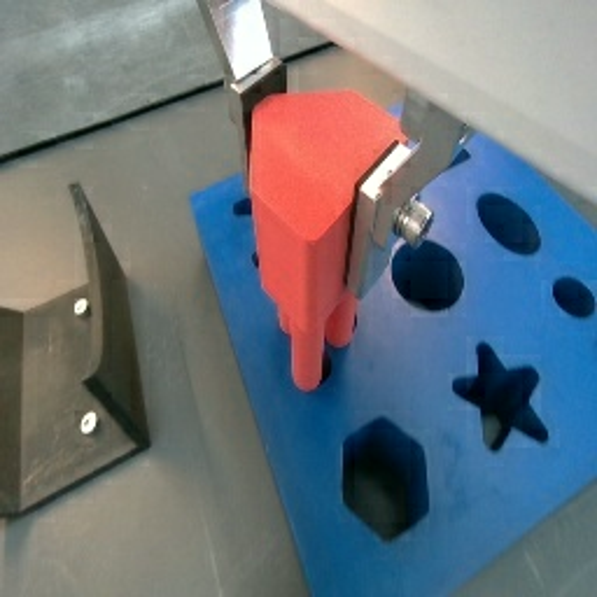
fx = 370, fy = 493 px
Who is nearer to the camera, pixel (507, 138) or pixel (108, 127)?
pixel (507, 138)
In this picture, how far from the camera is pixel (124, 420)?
206 mm
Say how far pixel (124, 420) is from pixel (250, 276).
96 mm
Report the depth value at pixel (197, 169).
351 mm
